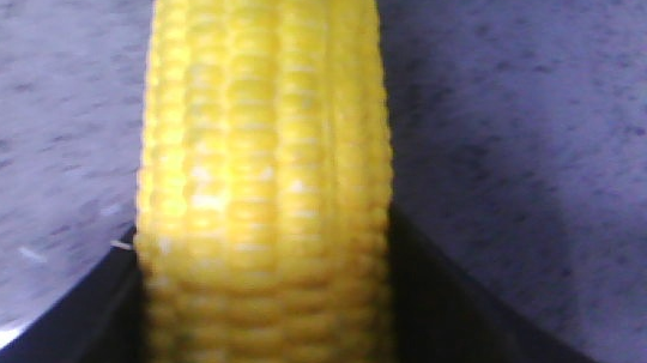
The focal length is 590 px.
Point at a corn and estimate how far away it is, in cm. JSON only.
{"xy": [264, 132], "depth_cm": 8.8}
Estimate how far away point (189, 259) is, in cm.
8.6
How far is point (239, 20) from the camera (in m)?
0.093
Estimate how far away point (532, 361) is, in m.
0.066
